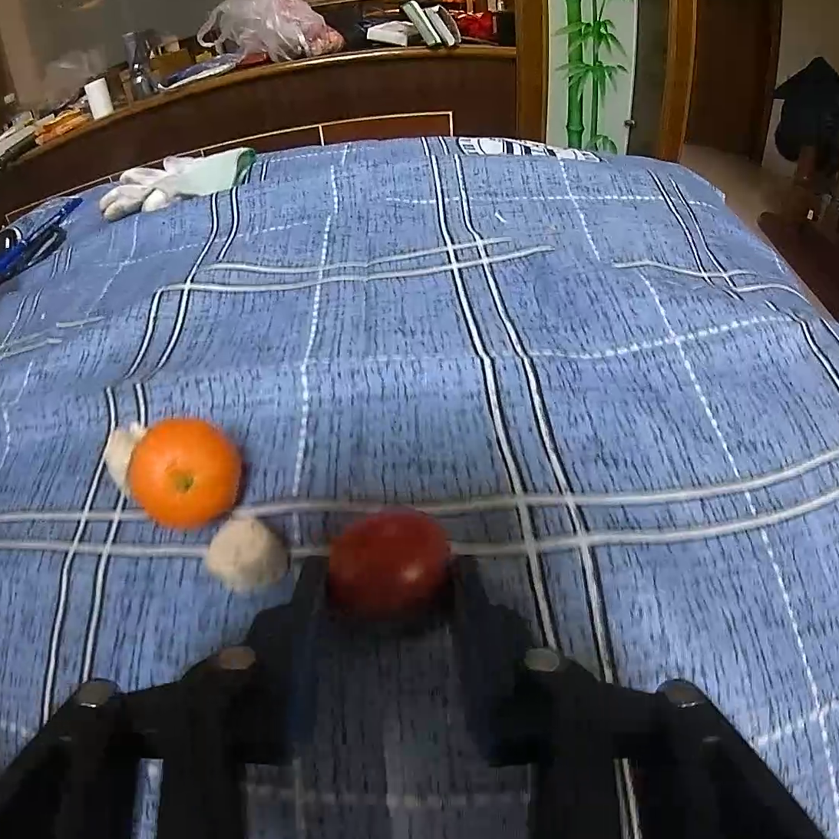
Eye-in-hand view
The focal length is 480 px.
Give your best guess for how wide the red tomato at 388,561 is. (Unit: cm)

~2.9 cm

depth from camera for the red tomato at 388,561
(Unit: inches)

~4.2 in

